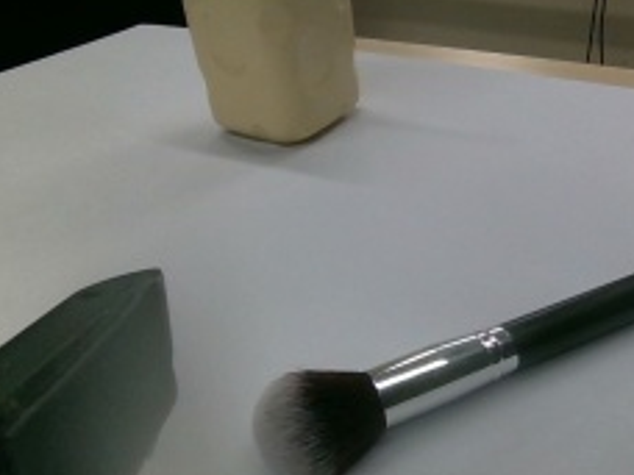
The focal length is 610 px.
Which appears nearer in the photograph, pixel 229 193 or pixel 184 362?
pixel 184 362

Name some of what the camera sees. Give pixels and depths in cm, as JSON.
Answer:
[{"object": "makeup brush", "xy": [460, 370], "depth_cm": 19.2}]

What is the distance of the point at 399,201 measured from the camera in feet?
1.032

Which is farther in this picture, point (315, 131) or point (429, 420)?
point (315, 131)

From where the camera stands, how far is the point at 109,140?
0.435 meters

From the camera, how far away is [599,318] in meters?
0.204

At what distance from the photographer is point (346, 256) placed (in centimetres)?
28.0

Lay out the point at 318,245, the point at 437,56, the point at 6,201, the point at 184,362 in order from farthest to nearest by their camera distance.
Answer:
1. the point at 437,56
2. the point at 6,201
3. the point at 318,245
4. the point at 184,362

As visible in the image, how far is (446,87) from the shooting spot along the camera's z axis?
1.443 ft

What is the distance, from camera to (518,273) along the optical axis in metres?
0.250

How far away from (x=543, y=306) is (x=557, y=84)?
0.812 feet

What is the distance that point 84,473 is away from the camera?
7.2cm

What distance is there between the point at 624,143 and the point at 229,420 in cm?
27.0

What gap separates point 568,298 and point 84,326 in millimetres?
182

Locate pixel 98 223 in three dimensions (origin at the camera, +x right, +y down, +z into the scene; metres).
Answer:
(-0.113, -0.007, 0.340)

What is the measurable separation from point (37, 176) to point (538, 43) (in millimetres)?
1377

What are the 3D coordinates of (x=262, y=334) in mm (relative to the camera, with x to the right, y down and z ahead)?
(-20, 39, 245)

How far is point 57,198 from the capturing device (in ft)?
1.220
